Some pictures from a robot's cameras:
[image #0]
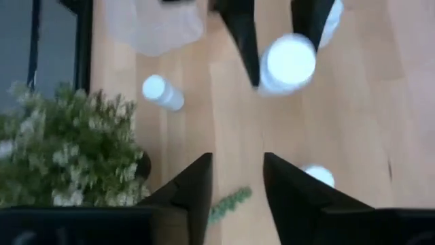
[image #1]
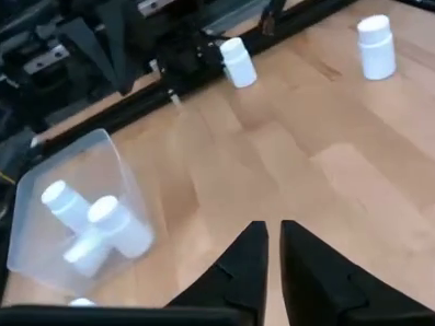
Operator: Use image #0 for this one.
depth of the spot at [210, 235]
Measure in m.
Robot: approx. 0.320 m
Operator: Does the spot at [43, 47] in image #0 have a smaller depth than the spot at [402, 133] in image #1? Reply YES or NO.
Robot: NO
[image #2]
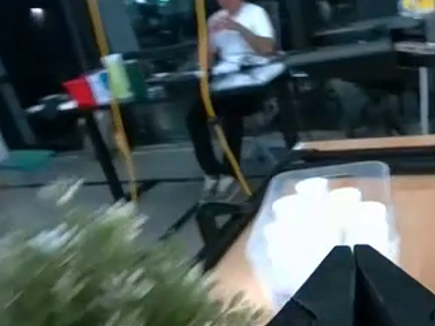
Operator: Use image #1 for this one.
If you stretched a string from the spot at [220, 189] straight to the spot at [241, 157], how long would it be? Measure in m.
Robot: approx. 0.057 m
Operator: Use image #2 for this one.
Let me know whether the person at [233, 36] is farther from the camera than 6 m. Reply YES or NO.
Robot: NO
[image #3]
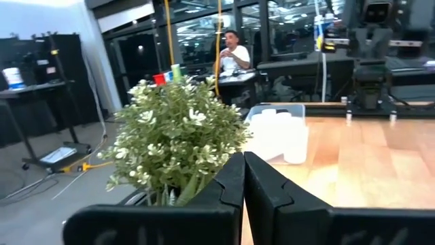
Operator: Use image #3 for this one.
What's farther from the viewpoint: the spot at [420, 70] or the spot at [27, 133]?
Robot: the spot at [27, 133]
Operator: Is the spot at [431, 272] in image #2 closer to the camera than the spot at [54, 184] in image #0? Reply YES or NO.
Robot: NO
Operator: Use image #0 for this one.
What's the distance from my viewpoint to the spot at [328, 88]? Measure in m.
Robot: approx. 0.320 m
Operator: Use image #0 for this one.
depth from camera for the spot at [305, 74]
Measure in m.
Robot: approx. 0.153 m
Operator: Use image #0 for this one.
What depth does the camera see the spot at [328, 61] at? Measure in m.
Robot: approx. 0.327 m
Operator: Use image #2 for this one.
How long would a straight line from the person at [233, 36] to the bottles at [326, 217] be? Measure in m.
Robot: approx. 2.652 m
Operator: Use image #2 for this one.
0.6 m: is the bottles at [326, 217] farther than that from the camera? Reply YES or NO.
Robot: NO
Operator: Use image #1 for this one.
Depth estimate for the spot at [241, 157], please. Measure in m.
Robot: approx. 0.463 m
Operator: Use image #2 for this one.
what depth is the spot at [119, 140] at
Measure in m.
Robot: approx. 3.493 m
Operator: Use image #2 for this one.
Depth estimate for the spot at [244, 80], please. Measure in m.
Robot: approx. 2.150 m
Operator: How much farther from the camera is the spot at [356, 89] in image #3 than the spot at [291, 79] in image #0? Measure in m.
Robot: 0.505 m
